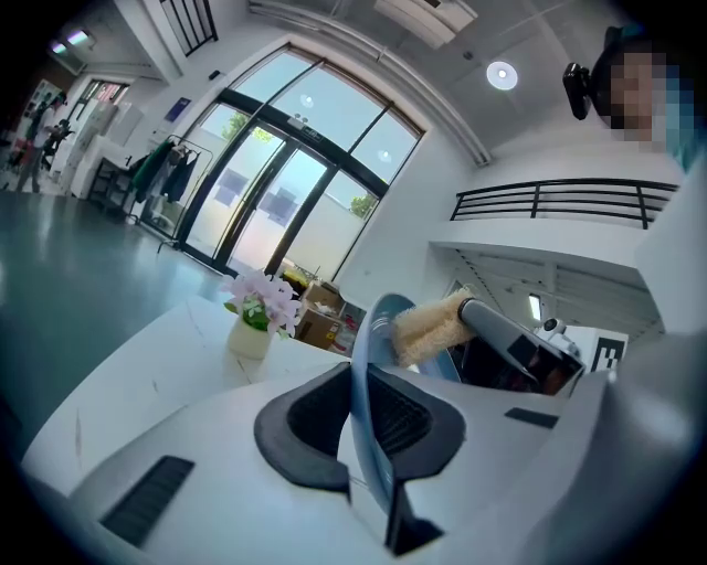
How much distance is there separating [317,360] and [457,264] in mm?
3684

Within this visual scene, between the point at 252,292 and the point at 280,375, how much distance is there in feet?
0.643

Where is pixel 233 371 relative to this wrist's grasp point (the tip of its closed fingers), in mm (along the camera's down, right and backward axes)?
(123, -243, -151)

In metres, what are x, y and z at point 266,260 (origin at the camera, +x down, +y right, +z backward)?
(-0.314, -1.329, -2.360)

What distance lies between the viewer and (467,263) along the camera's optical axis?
3274mm

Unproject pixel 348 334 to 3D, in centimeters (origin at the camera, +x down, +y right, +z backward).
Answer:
(63.6, -6.5, -192.3)

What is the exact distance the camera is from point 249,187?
2010 millimetres

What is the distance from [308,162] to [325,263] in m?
1.633

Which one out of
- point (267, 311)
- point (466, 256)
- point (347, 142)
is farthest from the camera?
point (466, 256)

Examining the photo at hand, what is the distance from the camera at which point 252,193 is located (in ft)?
6.726

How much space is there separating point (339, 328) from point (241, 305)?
1684 millimetres

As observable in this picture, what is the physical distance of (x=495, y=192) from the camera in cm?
223.3

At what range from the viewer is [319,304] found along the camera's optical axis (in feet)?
6.783

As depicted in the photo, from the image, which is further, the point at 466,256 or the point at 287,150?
the point at 466,256

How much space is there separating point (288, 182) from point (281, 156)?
17.64 inches

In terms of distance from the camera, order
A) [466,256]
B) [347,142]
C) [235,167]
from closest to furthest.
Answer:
1. [235,167]
2. [347,142]
3. [466,256]

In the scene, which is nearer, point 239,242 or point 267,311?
point 267,311

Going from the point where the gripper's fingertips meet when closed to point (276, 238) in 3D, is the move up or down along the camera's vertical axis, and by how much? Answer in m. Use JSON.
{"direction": "up", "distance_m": 0.699}

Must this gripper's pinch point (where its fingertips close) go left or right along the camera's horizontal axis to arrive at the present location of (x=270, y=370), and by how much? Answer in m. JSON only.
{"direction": "left", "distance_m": 0.197}

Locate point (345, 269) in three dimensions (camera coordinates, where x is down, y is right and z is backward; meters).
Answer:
(-0.180, -0.135, -2.527)

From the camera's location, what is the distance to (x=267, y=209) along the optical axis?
2.198 metres

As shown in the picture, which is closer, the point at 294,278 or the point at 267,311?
the point at 267,311

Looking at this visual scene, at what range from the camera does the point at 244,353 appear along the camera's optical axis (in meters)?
0.310

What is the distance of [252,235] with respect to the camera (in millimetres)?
2212

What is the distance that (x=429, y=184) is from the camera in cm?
265.4

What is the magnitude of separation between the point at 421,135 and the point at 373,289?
10.872 ft

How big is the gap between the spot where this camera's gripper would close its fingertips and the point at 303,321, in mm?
1764
